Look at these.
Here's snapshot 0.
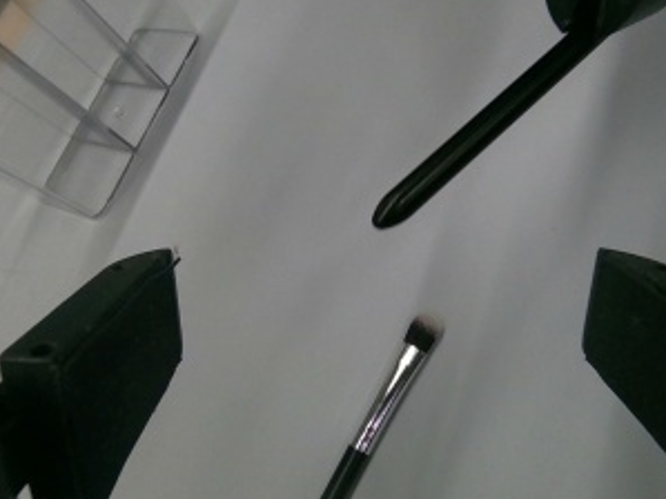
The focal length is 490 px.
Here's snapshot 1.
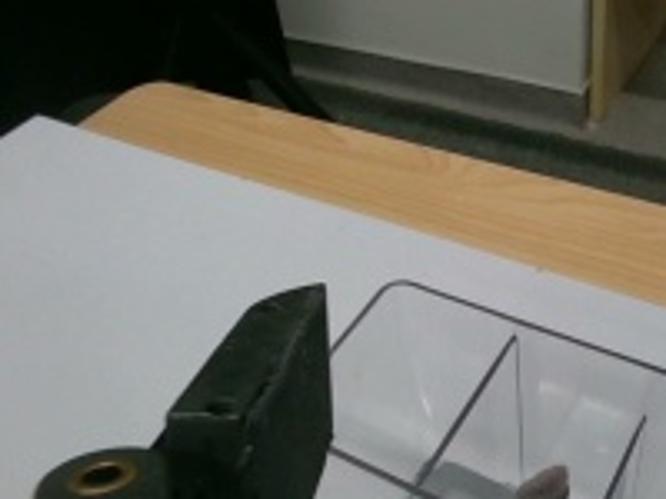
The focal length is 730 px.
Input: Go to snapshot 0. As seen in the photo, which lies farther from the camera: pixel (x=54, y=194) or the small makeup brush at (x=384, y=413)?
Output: pixel (x=54, y=194)
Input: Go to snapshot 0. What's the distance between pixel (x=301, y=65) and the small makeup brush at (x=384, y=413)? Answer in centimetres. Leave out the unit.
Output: 17.5
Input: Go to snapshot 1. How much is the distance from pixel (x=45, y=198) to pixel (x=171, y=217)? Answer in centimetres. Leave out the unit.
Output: 9.6
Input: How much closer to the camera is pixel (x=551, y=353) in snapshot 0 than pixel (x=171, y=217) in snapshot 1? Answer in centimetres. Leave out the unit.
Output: 29.0
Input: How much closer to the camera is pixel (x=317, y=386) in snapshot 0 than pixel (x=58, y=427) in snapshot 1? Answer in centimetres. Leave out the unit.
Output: 16.2
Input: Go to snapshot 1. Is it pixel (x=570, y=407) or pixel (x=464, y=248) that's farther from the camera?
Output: pixel (x=464, y=248)
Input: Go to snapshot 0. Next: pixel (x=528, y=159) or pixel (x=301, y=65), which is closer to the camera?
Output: pixel (x=528, y=159)
